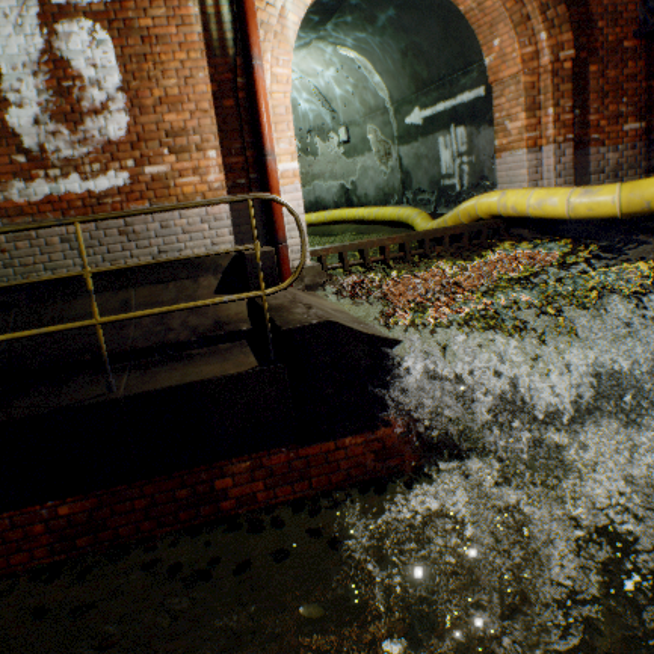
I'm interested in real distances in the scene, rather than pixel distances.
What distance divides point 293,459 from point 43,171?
4.05 meters

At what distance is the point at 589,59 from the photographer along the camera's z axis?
657 centimetres

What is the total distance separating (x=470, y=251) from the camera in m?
8.11

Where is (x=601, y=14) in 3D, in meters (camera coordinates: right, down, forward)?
(3.66, -4.22, 6.46)

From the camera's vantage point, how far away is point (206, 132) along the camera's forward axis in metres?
5.33

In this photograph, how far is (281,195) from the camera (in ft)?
18.6

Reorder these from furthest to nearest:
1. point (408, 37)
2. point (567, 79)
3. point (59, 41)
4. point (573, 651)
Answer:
point (408, 37), point (567, 79), point (573, 651), point (59, 41)

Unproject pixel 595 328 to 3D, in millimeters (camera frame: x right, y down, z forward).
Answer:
(2700, -18, 5161)

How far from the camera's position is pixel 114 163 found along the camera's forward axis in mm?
5119

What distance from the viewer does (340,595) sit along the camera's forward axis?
4.56 m

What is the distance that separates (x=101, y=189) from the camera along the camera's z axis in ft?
16.9

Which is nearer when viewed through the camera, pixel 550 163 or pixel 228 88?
pixel 228 88

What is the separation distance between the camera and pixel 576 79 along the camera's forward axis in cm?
658

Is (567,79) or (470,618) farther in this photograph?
(567,79)

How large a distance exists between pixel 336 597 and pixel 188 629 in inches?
50.9

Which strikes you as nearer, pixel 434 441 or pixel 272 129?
pixel 434 441

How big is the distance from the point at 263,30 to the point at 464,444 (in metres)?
4.83

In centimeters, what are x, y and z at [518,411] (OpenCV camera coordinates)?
(183, 79, 492)

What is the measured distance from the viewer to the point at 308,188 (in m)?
14.8

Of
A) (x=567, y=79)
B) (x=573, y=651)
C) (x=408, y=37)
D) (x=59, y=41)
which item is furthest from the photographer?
(x=408, y=37)

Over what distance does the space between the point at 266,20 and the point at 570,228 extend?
4.82 metres

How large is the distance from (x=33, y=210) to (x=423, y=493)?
16.2ft

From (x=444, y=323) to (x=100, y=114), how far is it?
4.27 meters
